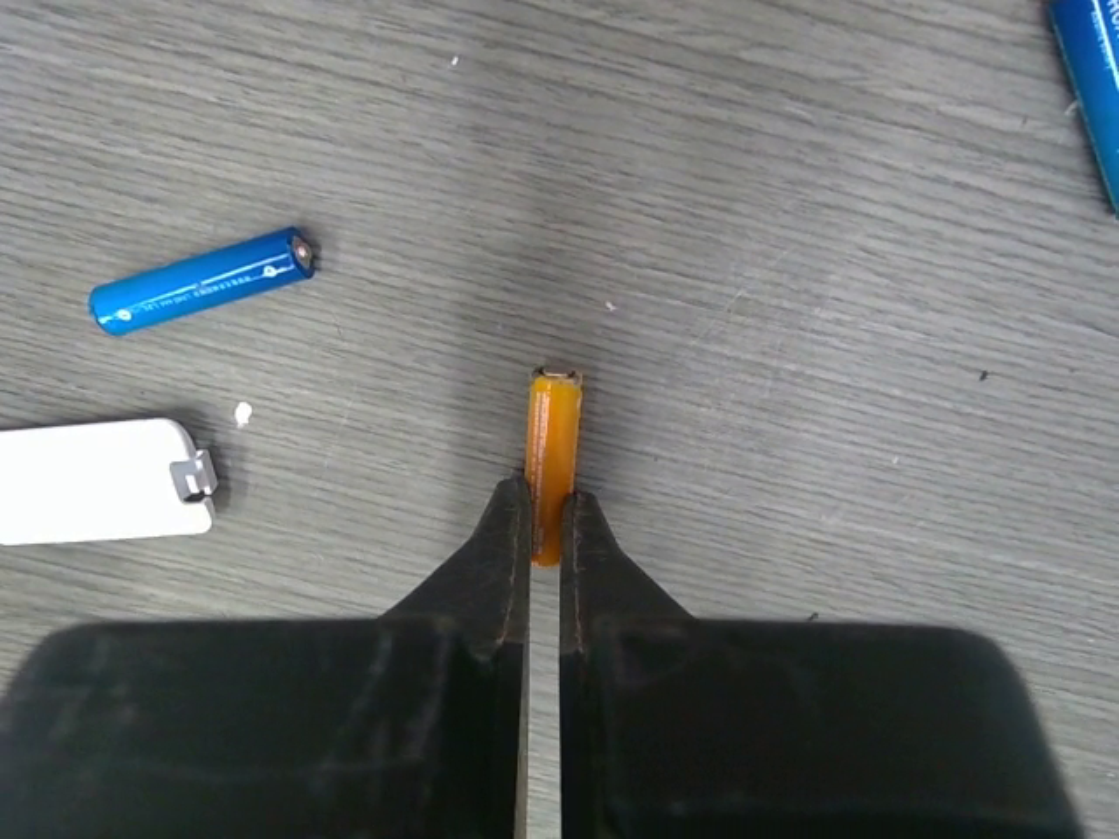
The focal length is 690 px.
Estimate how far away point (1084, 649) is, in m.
0.16
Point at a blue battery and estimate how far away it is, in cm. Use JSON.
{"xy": [207, 280], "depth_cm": 12.7}
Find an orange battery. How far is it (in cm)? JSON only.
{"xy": [556, 392], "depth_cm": 13.3}
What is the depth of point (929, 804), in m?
0.03
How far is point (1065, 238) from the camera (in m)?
0.13
